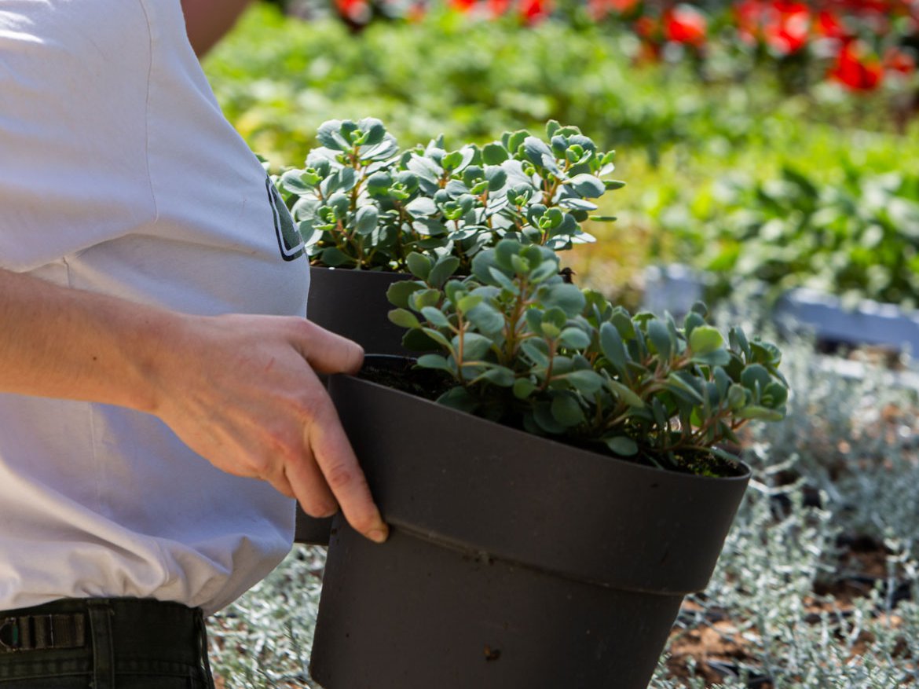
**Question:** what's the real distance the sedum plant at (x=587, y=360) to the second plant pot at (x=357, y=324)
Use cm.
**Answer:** 23.0 centimetres

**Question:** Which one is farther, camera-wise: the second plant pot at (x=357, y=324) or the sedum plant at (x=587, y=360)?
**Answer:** The second plant pot

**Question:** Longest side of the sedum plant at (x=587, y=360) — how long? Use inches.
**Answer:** 9.0 inches

